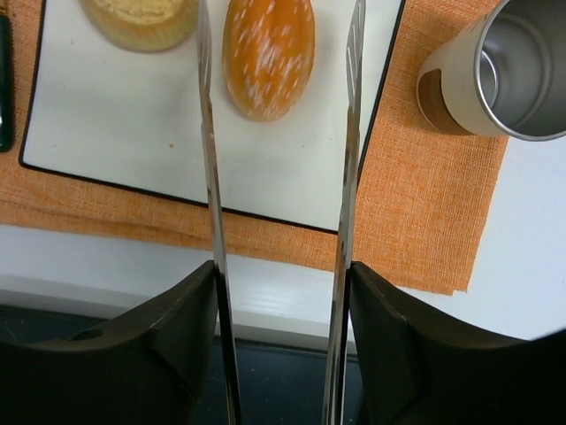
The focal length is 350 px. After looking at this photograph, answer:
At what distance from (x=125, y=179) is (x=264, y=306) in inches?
5.52

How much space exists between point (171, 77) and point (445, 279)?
24.3 cm

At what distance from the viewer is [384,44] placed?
230mm

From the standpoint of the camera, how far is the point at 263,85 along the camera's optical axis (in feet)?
0.629

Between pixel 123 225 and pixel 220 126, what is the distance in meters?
0.098

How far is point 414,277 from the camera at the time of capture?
264 mm

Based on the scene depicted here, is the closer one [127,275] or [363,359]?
[363,359]

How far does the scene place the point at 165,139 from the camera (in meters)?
0.231

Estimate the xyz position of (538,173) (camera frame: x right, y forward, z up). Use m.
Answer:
(0.200, 0.277, 0.034)

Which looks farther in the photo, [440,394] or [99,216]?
[99,216]

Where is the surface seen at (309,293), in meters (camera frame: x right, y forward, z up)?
(0.016, 0.279, -0.061)

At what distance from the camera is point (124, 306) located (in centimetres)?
26.7

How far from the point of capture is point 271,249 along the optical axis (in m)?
0.251

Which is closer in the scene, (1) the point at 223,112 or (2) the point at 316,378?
(1) the point at 223,112

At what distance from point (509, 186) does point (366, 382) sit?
23.6 cm

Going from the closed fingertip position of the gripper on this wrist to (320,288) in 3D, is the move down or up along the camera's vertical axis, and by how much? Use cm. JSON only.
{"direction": "down", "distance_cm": 3.6}

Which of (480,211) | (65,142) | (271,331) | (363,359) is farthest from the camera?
(271,331)

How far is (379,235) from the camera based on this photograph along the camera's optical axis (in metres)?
0.261

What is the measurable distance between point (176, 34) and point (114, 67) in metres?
0.047

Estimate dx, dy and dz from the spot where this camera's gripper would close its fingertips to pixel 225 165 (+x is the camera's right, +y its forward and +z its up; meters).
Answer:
(-0.041, 0.088, 0.057)

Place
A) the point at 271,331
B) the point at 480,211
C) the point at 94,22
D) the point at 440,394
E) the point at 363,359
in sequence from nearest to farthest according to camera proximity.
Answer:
the point at 440,394 < the point at 363,359 < the point at 94,22 < the point at 480,211 < the point at 271,331

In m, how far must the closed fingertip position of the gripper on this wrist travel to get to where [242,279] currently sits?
0.130

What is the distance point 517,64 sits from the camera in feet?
0.746

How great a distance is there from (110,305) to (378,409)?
234 mm

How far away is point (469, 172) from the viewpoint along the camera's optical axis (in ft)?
0.855

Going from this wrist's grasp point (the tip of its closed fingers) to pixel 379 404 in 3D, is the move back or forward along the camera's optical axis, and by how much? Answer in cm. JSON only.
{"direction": "back", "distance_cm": 5.1}

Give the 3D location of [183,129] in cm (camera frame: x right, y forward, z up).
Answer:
(-7.1, 23.2, 5.8)
